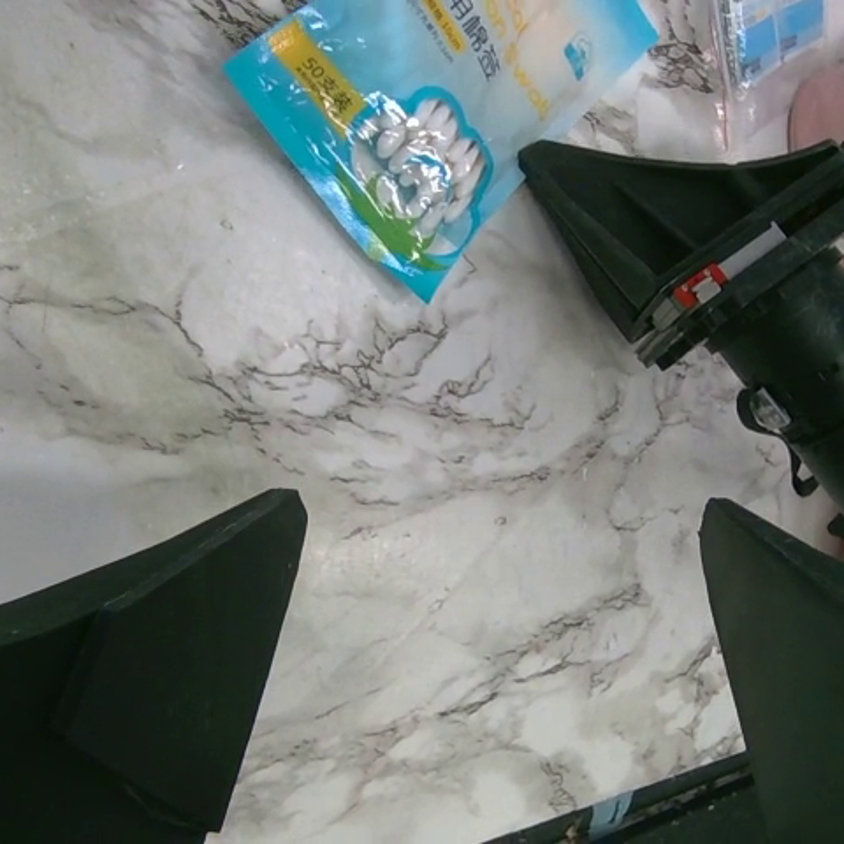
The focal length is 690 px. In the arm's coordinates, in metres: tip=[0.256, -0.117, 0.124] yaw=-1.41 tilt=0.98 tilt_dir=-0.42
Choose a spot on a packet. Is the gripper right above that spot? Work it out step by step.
Packet: pixel (403, 104)
Going straight down, the gripper lands at: (297, 458)
Error right in the picture ≈ 0.033 m
Error up in the picture ≈ 0.118 m
Picture right, in the arm's axes = (cos(yaw), sin(yaw)) = (cos(-1.41), sin(-1.41)) = (0.160, -0.987)
Picture up, in the arm's axes = (-sin(yaw), cos(yaw)) = (0.987, 0.160)
Move = error right · picture right + error up · picture up = 0.033 · (0.160, -0.987) + 0.118 · (0.987, 0.160) = (0.122, -0.014) m
Target = tip + move = (0.256, -0.117) + (0.122, -0.014) = (0.378, -0.131) m
Distance to move = √(0.122² + (-0.014)²) = 0.123 m
Lined up (within 0.02 m)? 0.123 ≥ 0.02, so no
